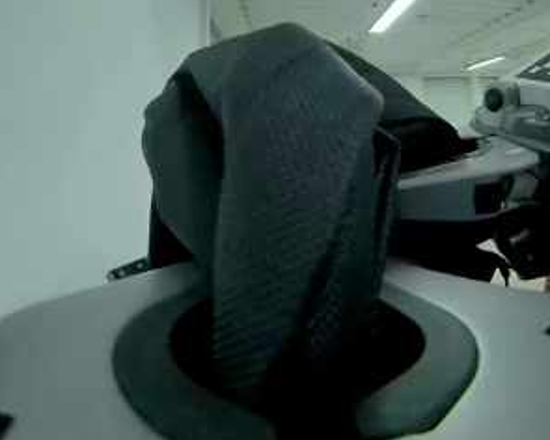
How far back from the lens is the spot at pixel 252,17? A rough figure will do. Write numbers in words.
Two hundred eighty-eight centimetres.
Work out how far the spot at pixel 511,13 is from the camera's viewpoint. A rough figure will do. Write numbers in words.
Two hundred thirty-six centimetres.
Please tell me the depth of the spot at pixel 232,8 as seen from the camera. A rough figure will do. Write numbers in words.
Two hundred forty centimetres.
